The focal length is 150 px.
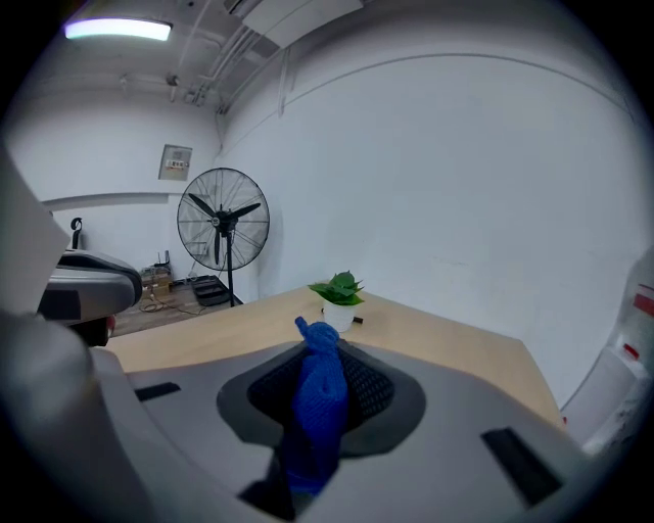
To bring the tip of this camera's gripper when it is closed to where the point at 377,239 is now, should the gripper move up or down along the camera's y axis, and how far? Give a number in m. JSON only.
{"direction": "up", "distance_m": 0.158}

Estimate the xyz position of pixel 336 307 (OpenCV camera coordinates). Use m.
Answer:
(0.026, 0.115, 0.383)

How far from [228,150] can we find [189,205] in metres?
1.481

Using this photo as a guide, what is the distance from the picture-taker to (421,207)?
535 mm

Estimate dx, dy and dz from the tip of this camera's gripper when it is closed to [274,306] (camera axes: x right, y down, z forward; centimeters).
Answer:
(-17.3, 9.8, 39.9)

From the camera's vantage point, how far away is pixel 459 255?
46.9cm

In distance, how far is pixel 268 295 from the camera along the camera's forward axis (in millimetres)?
1285

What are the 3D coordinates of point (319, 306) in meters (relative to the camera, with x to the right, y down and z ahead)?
(-0.026, 0.159, 0.546)

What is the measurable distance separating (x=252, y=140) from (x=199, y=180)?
2.681 feet

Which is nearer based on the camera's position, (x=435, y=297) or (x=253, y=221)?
(x=435, y=297)

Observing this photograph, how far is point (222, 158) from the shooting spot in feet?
6.027

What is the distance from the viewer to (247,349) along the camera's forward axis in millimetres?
302

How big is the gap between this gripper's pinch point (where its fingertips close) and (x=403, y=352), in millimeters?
356

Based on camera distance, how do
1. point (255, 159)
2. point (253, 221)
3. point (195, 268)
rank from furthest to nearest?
point (195, 268) → point (255, 159) → point (253, 221)

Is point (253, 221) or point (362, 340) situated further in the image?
point (253, 221)

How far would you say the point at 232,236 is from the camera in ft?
3.435

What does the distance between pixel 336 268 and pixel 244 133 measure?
6.307ft

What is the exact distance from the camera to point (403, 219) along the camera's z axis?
58.7cm

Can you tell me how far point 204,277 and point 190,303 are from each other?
79.2cm

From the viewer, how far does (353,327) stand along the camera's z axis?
0.442m

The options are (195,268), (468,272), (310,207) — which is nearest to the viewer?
(468,272)

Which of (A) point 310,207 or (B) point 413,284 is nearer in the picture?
(B) point 413,284

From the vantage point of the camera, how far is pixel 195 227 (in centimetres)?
91.2

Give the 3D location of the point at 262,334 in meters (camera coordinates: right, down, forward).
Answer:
(-0.167, 0.185, 0.362)

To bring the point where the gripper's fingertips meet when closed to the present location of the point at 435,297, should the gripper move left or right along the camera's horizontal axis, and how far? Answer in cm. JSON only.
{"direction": "right", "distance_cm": 44.4}

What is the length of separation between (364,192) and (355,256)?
311 millimetres

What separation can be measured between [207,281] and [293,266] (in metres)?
2.023
